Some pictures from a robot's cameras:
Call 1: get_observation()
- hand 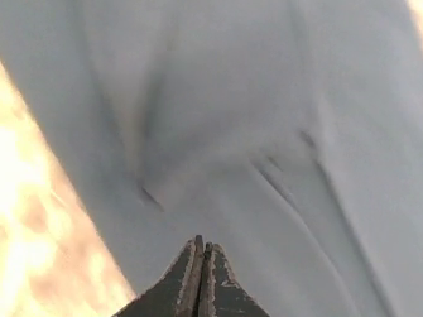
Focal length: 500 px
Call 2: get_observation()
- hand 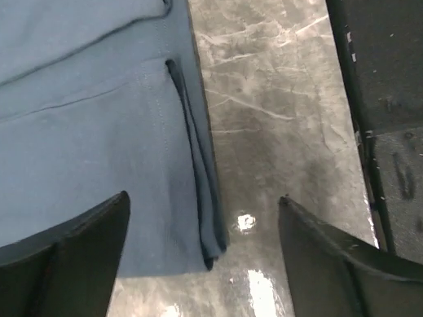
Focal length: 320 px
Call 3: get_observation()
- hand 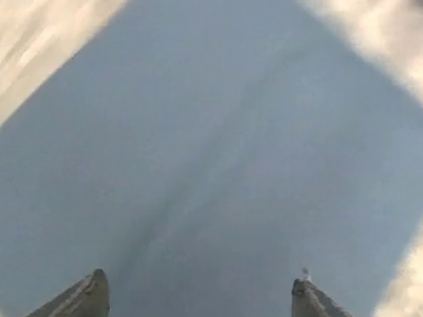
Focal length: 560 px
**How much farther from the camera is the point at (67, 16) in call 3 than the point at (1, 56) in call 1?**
0.080 metres

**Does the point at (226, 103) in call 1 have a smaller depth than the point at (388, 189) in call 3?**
yes

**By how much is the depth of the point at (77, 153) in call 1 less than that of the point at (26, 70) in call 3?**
0.053 metres

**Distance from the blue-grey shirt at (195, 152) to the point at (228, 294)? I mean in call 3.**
0.078 metres

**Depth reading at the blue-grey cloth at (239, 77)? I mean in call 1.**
0.296 metres

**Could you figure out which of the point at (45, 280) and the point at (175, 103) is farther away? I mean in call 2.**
the point at (175, 103)

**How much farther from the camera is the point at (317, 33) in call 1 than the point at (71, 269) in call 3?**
0.045 metres

